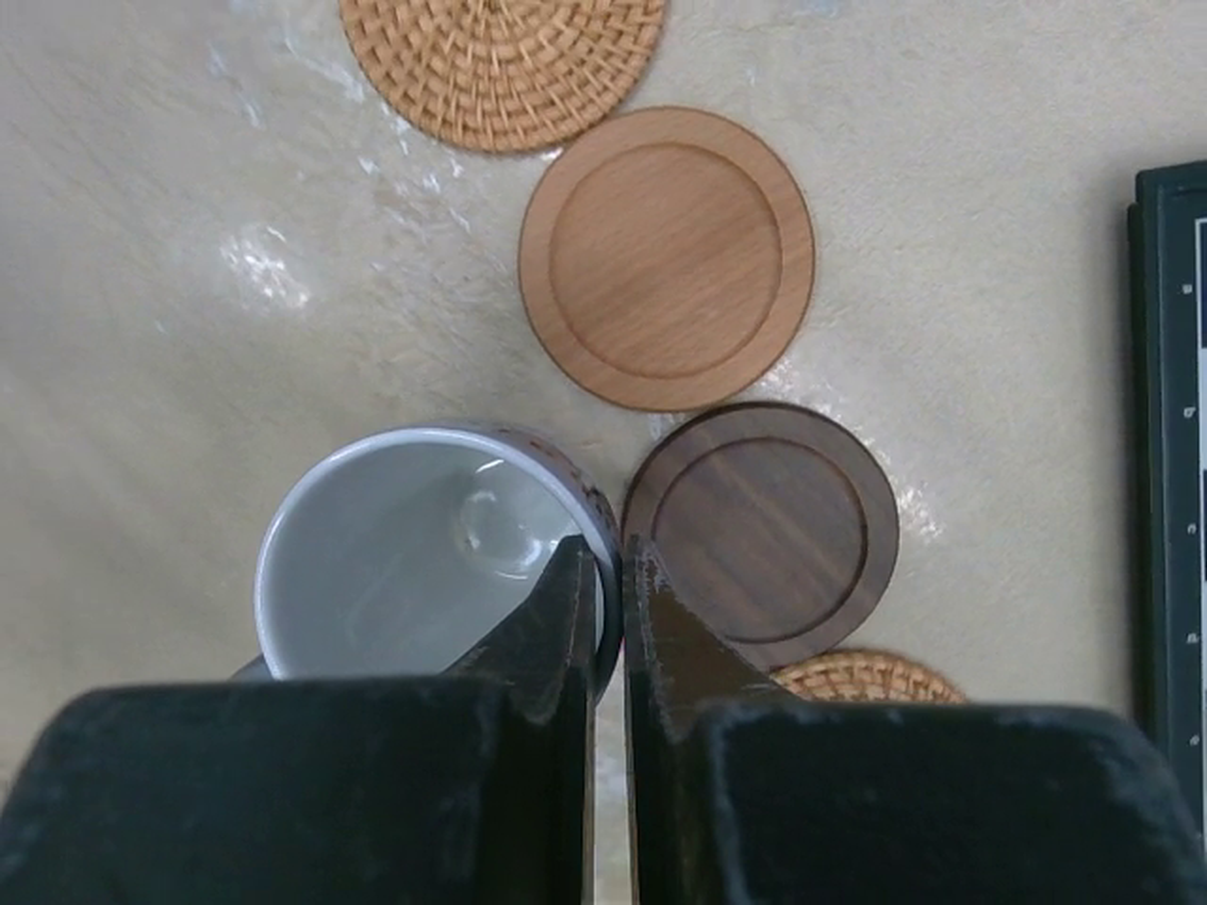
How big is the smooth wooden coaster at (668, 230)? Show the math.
Real size ≈ 8.8 cm
Edges: (666, 108), (666, 410)
Apparent size = 410 - 108 = 302 px
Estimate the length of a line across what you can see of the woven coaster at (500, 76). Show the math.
Real size ≈ 8.1 cm
Edges: (366, 76), (640, 76)
Apparent size = 640 - 366 = 274 px
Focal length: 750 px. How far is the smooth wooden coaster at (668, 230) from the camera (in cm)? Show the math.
Distance from the camera = focal length * real size / apparent size = 750 * 8.8 / 302 = 21.9 cm
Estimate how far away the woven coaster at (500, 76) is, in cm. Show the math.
Distance from the camera = focal length * real size / apparent size = 750 * 8.1 / 274 = 22.2 cm
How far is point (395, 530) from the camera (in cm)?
17.0
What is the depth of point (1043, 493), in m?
0.239
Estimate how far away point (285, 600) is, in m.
0.142
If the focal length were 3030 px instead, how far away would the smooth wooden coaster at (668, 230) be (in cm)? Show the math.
Distance from the camera = focal length * real size / apparent size = 3030 * 8.8 / 302 = 88.3 cm
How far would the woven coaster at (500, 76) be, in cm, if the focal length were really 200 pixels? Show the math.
Distance from the camera = focal length * real size / apparent size = 200 * 8.1 / 274 = 5.9 cm
